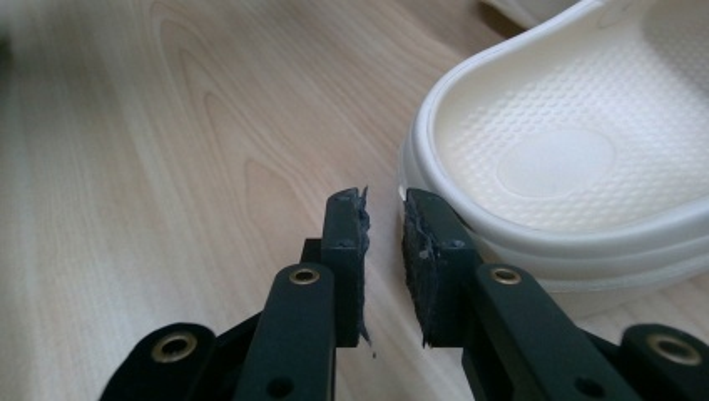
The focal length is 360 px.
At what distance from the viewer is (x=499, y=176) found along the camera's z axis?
0.140 meters

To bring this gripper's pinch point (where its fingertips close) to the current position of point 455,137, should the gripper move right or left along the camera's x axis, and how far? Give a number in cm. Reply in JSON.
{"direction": "right", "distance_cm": 3.2}

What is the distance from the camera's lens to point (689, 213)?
0.087 m

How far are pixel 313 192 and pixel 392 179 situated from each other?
0.036 metres

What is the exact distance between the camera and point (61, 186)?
183 mm

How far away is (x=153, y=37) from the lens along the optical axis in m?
0.240

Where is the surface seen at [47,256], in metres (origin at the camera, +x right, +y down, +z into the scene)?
(-0.139, 0.026, 0.163)

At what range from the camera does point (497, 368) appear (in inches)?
2.52

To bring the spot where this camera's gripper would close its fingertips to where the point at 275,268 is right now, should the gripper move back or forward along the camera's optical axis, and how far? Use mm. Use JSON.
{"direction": "forward", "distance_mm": 36}

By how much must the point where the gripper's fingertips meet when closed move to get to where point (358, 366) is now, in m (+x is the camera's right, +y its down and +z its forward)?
(-0.007, 0.052, 0.014)

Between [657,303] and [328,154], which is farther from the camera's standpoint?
[328,154]

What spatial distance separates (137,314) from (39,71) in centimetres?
19.8

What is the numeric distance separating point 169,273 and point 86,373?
45mm

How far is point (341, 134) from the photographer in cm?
18.1

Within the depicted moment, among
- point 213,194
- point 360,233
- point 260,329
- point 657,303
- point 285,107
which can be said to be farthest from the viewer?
point 285,107

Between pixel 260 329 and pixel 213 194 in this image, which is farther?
pixel 213 194

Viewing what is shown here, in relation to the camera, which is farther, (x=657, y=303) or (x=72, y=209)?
(x=72, y=209)

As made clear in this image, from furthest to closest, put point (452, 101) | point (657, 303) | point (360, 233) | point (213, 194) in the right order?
point (213, 194), point (452, 101), point (657, 303), point (360, 233)

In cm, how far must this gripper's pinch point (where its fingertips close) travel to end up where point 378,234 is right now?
3.9

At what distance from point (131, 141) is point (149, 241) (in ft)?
0.217

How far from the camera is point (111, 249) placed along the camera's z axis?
6.35 inches

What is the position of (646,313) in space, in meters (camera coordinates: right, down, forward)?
(0.086, 0.033, 0.106)

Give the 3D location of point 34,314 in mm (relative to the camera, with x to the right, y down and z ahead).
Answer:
(-132, 48, 150)

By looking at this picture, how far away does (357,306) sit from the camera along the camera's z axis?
7.9 centimetres

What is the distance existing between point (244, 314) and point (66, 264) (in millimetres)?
89

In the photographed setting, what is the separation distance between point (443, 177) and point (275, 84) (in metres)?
0.134

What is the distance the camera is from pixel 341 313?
0.259 feet
